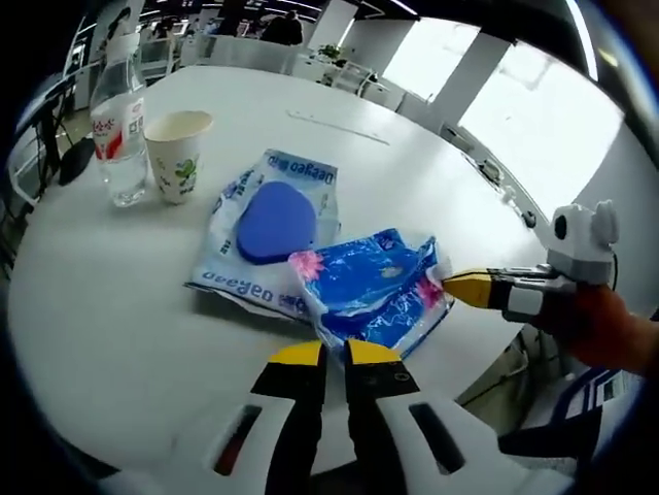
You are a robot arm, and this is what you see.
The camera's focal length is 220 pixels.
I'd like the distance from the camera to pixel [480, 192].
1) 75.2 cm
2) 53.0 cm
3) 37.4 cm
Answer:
1
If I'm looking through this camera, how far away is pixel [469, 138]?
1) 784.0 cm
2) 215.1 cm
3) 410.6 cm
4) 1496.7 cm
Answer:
2
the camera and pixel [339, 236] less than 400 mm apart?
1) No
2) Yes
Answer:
2
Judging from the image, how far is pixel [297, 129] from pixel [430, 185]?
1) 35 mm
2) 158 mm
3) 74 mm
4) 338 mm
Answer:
4
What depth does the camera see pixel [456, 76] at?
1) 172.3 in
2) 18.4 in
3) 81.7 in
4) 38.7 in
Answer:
3
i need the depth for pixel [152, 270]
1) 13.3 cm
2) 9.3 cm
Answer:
1
